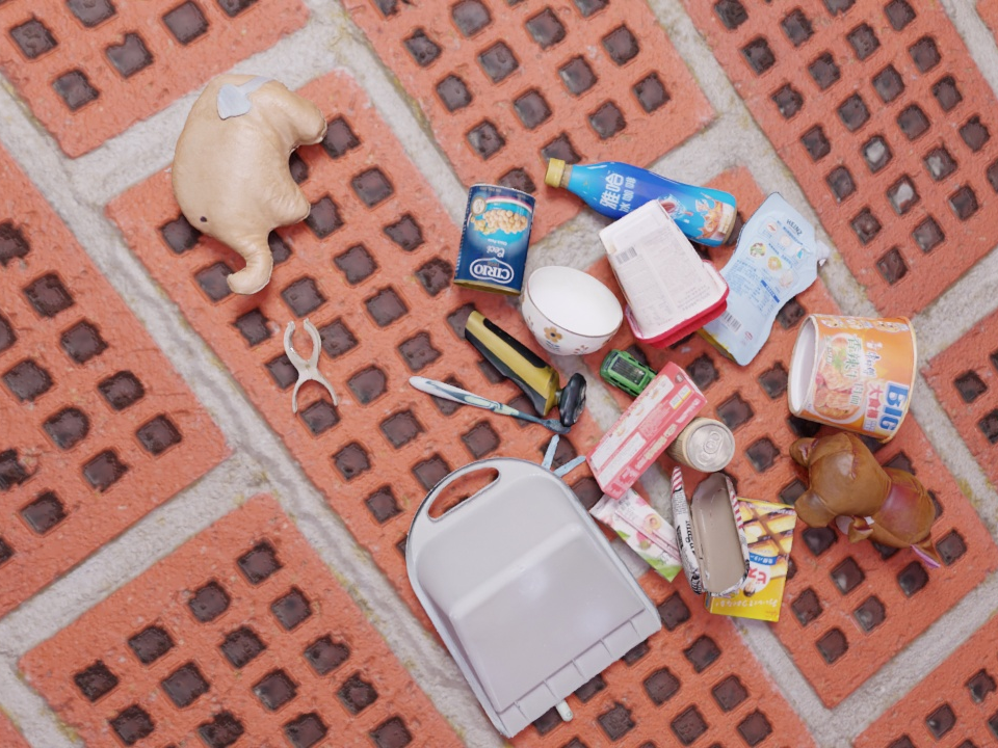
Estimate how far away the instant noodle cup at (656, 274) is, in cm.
104.6
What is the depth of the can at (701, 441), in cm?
107.9
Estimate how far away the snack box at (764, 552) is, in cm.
114.1
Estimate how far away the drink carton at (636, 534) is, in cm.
110.5
